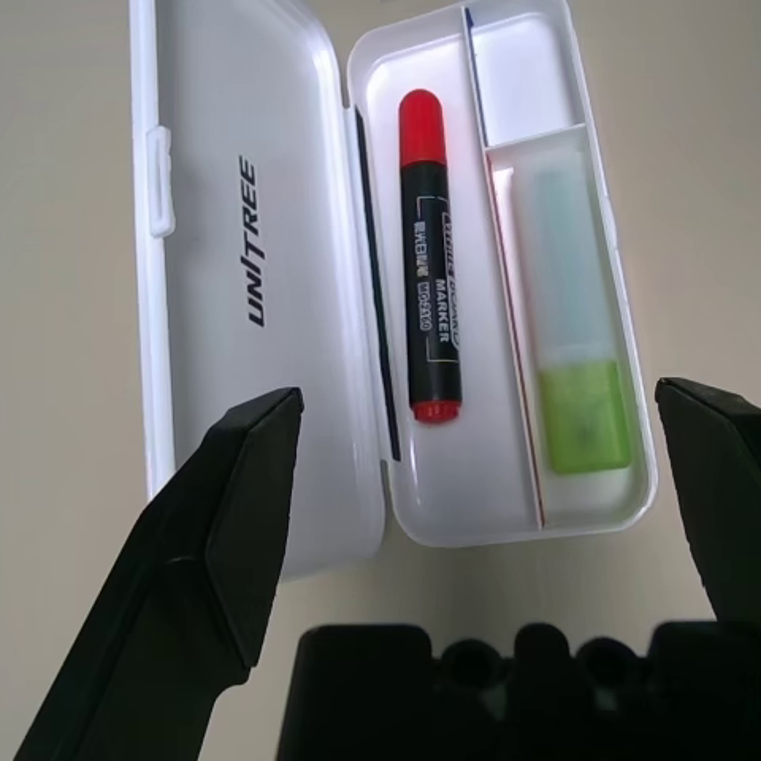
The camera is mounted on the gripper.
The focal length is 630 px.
Tell me if the marker seen at [428, 270] is wider than 0.03 metres. Format: JSON
Answer:
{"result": false}
Which is closer to the camera if you compare the marker seen at [428, 270] and the lid seen at [260, 309]? Format: JSON
Answer:
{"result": "lid"}
Using depth, how far is the marker seen at [428, 270] from the lid seen at [260, 309] in meters? No need to be exact. Format: JSON
Answer:
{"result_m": 0.06}
